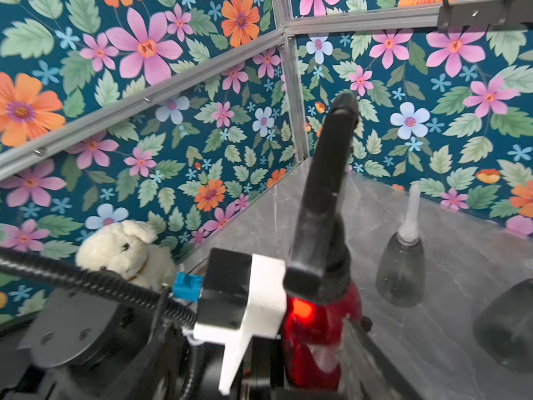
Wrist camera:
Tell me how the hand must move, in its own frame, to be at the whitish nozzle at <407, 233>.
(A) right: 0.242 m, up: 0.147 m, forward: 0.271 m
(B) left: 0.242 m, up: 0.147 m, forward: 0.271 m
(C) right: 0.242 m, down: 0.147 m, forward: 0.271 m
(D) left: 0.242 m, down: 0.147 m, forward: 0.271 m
C
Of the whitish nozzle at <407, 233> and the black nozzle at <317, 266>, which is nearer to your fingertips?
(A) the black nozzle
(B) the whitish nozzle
A
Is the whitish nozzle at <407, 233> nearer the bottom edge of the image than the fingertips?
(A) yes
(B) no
B
